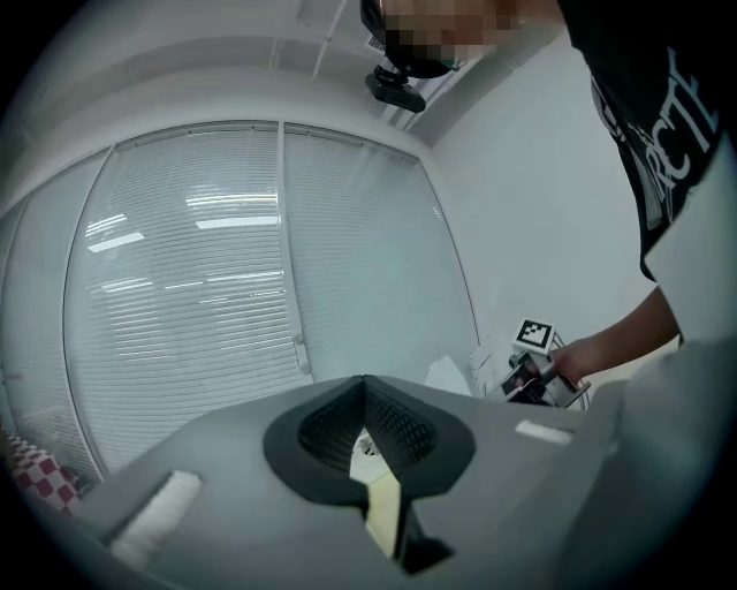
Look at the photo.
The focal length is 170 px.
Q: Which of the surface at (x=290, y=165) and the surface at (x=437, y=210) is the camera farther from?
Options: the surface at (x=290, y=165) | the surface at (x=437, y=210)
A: the surface at (x=437, y=210)
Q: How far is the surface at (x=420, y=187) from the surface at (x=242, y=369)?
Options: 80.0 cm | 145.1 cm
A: 145.1 cm
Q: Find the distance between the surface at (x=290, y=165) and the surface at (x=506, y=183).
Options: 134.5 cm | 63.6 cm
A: 134.5 cm
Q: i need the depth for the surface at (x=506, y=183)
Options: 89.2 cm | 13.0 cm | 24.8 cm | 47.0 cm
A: 89.2 cm
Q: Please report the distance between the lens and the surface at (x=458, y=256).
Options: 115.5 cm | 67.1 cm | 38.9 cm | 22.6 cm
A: 115.5 cm
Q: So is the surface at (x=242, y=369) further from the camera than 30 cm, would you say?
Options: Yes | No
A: Yes
